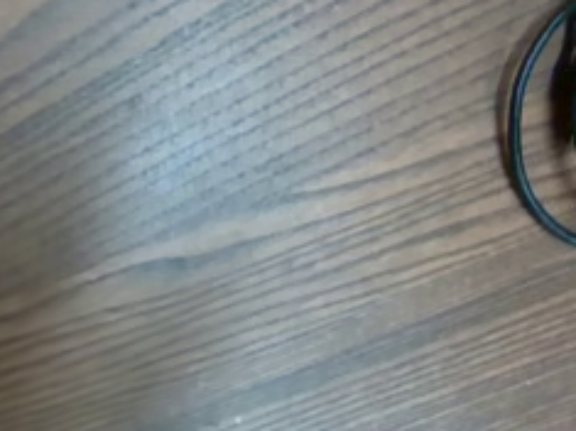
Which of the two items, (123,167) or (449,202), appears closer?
(123,167)

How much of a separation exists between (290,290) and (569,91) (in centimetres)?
14.7

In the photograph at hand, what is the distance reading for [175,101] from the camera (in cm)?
33.3

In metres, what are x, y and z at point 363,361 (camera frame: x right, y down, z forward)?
(0.031, 0.063, 0.354)

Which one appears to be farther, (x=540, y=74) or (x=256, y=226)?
(x=540, y=74)

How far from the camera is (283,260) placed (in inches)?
13.58

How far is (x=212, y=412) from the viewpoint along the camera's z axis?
34.0 cm

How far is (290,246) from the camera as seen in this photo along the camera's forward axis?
1.133ft

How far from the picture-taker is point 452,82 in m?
0.359

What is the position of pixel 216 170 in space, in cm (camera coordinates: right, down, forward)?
(-3.1, -1.9, 33.7)

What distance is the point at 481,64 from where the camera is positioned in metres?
0.361

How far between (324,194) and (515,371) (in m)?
0.116

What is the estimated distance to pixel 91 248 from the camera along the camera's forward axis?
0.326 metres

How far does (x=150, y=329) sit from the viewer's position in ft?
1.092

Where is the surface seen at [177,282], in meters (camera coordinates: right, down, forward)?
(-0.047, 0.029, 0.335)

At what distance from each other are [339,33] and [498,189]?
9.6 cm

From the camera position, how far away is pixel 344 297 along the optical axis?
1.153ft

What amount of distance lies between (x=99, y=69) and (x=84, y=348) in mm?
117

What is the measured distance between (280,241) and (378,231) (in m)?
0.042

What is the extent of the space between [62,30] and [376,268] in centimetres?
16.6
